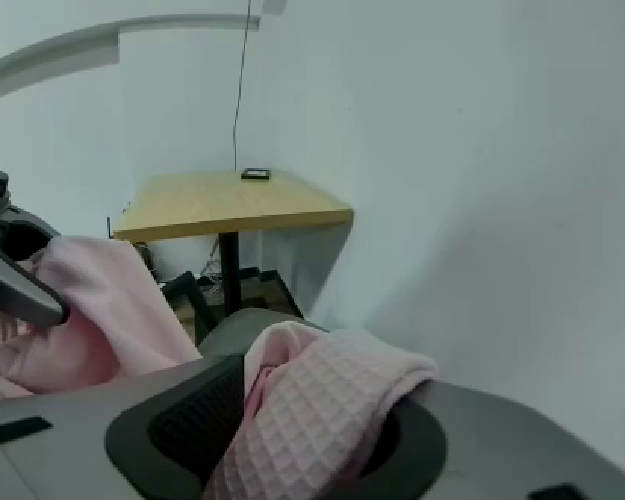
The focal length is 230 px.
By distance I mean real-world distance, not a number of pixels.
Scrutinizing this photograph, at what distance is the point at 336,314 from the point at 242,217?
1.819 feet

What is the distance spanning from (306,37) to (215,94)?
546 millimetres

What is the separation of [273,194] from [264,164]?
632 mm

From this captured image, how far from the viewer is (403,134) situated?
47.3cm

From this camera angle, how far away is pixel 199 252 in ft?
4.383

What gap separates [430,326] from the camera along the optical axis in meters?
0.489

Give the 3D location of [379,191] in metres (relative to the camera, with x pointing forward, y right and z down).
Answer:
(0.584, 0.177, -0.151)

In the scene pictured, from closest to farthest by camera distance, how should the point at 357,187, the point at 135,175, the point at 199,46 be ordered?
the point at 357,187 < the point at 199,46 < the point at 135,175

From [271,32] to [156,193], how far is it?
1047 mm

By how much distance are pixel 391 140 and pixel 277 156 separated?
770 mm

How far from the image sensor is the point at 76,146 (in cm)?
76.8

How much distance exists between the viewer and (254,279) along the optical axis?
1.646 meters

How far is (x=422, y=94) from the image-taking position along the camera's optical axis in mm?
399

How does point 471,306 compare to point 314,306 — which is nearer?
point 471,306

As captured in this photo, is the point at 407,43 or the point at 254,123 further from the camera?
the point at 254,123

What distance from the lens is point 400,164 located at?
0.502 m

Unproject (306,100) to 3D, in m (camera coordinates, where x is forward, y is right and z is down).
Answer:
(0.798, -0.010, -0.587)

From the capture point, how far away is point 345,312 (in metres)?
0.820

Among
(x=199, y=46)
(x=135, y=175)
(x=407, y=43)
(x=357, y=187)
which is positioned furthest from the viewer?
(x=135, y=175)

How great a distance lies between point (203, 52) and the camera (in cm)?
80.8

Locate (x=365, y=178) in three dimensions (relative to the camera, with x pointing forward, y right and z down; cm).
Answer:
(61.9, 15.1, -19.9)

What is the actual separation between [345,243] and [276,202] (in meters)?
0.271

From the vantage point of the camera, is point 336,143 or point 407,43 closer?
point 407,43
